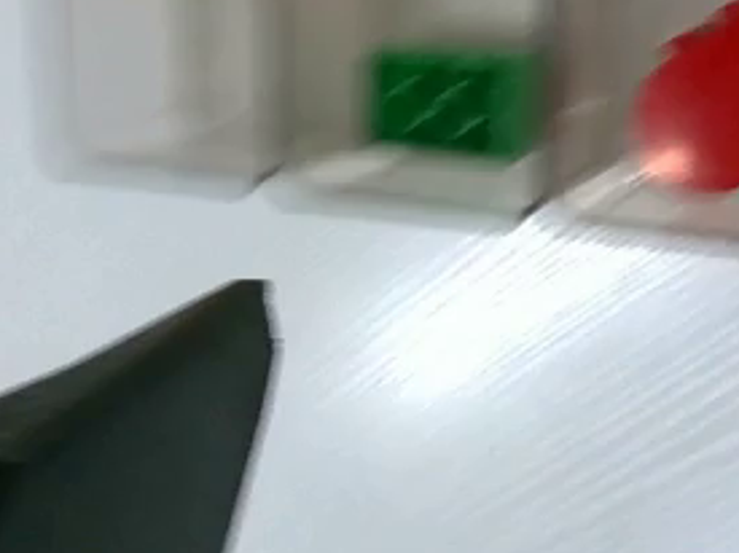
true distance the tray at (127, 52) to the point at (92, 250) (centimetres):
8
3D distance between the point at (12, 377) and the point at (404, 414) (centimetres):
17
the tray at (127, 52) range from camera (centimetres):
39
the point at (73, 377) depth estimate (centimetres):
12
